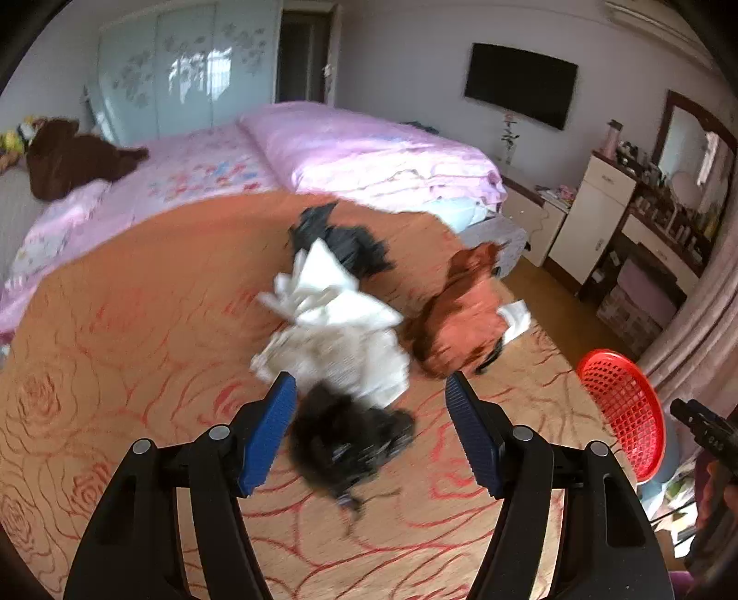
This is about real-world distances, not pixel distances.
The vector from pixel (322, 509) to pixel (234, 259) has a length of 24.4cm.
The vector from pixel (560, 188) to pixel (173, 289) has a length of 178.1cm.
The distance from the camera to pixel (173, 289) is 22.7cm.
The depth of pixel (280, 524) is 11.6cm.
The distance between the camera and pixel (560, 188) comes out to 126.0cm.
The depth of pixel (287, 531) is 11.4cm.
